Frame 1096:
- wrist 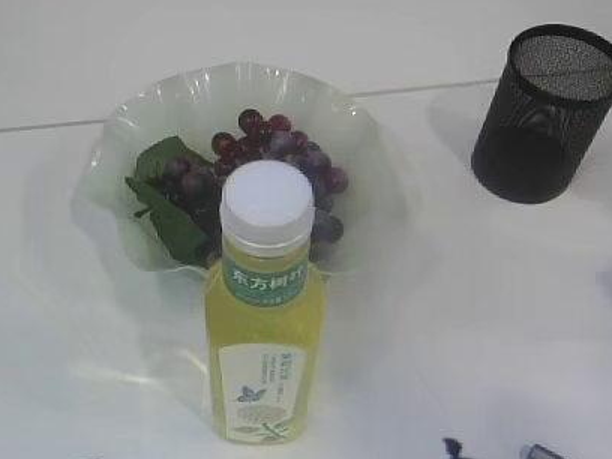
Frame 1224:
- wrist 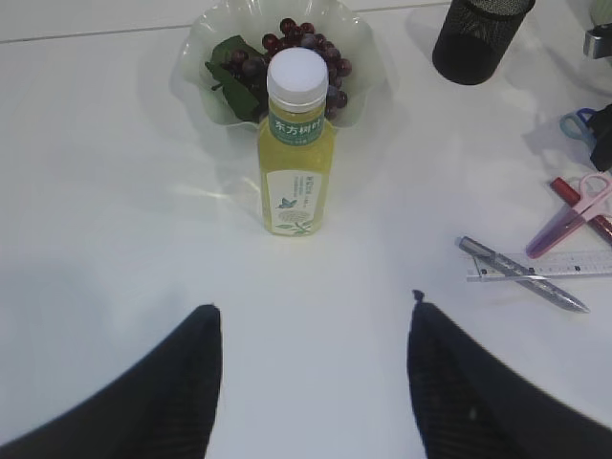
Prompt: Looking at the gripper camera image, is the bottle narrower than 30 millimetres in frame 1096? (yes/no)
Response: no

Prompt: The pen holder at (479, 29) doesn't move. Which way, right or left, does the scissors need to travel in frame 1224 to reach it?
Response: left

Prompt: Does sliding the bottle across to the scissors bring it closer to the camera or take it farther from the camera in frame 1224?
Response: farther

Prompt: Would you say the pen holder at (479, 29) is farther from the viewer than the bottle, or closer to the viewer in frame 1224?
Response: farther

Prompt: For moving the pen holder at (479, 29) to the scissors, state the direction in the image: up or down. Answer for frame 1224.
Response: down

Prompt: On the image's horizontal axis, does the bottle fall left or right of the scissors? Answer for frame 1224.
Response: left

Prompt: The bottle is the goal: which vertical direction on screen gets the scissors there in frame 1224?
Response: up

